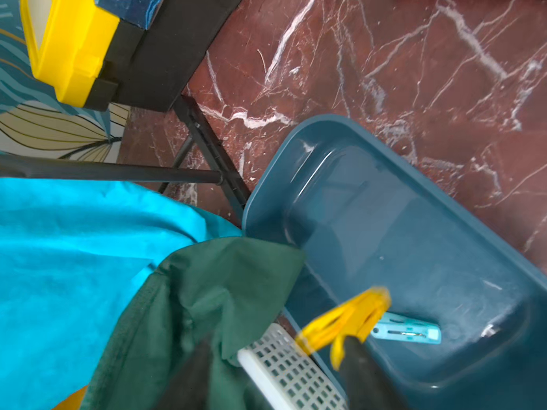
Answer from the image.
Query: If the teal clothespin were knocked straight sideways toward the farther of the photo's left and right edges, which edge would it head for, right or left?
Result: left
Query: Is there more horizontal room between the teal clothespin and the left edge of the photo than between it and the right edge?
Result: yes
